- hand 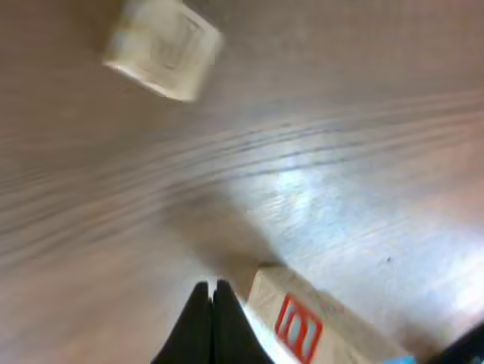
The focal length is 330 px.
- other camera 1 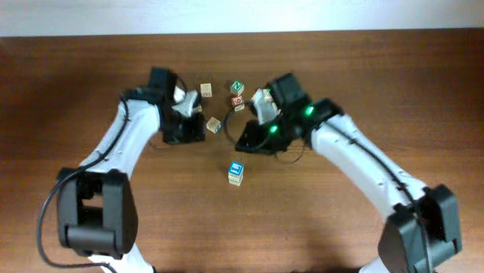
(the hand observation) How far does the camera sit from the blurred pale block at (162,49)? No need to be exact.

Maybe 12 cm.

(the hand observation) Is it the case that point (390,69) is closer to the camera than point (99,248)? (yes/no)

No

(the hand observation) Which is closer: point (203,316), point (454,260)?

Point (203,316) is nearer.

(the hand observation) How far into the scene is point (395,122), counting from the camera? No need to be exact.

25 cm, roughly.

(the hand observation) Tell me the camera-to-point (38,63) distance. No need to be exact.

Maybe 12 cm.

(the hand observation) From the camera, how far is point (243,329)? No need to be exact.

Roughly 7 cm from the viewpoint.

